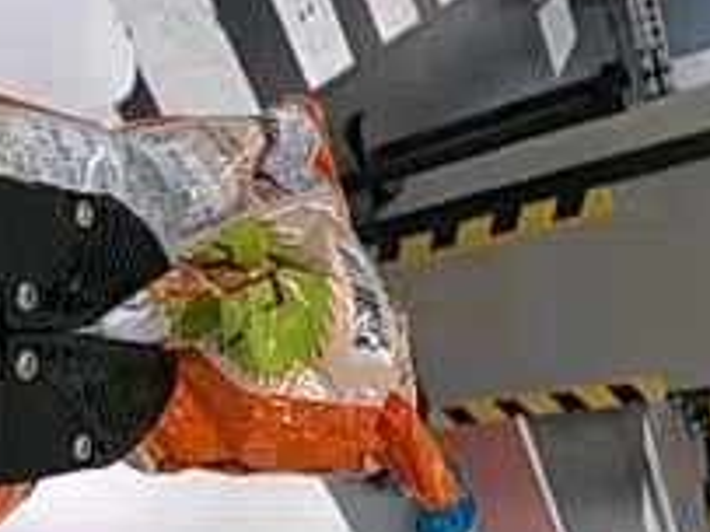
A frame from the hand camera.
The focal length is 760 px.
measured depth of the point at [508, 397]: 2.4 meters.
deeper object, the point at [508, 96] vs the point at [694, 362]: The point at [508, 96].
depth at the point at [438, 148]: 2.2 meters.
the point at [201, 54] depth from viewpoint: 1.9 meters.
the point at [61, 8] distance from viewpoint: 0.5 meters.
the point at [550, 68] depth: 6.2 meters.
